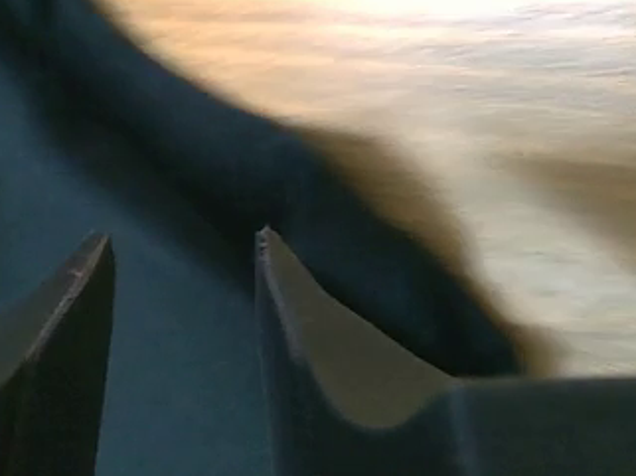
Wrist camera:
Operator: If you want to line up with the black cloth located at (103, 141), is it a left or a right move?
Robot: left
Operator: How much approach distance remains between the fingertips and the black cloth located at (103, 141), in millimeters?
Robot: 69
